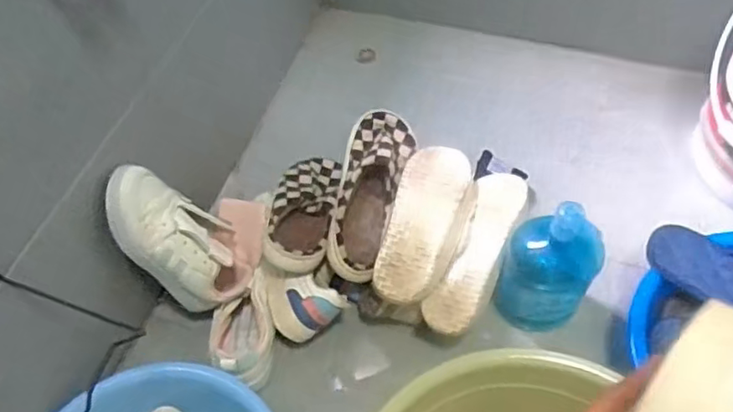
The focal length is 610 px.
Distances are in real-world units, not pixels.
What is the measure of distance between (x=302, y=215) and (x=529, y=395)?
1.277 ft

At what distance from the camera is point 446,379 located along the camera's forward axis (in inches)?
26.83

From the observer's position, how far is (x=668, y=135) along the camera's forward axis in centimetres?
103.8

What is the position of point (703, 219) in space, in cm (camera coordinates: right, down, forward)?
(52.1, 2.1, 94.2)

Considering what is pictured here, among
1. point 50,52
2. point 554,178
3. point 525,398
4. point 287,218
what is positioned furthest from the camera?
point 554,178

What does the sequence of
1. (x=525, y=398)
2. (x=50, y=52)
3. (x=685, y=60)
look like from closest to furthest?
(x=50, y=52), (x=525, y=398), (x=685, y=60)

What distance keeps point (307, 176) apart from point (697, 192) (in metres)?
0.62

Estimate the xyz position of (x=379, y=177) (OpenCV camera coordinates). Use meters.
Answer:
(0.019, -0.043, 0.900)

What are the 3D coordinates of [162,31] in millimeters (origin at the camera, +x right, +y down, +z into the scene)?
(-262, -225, 783)

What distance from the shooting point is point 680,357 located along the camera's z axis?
29.4 centimetres

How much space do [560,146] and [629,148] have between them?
0.396ft

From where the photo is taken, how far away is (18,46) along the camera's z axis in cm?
58.9

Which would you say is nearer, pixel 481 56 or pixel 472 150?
pixel 472 150

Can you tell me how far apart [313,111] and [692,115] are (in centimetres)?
66.5

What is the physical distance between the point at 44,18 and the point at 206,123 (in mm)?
336

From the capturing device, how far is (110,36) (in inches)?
27.11

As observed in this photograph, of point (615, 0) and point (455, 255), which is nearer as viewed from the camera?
point (455, 255)

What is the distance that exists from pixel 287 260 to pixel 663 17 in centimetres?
85.6

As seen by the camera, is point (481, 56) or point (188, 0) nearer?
point (188, 0)

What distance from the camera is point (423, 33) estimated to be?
119.9 centimetres

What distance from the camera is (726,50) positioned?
2.804 ft

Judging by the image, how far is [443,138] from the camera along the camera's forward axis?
103.9 cm

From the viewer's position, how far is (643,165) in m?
1.01
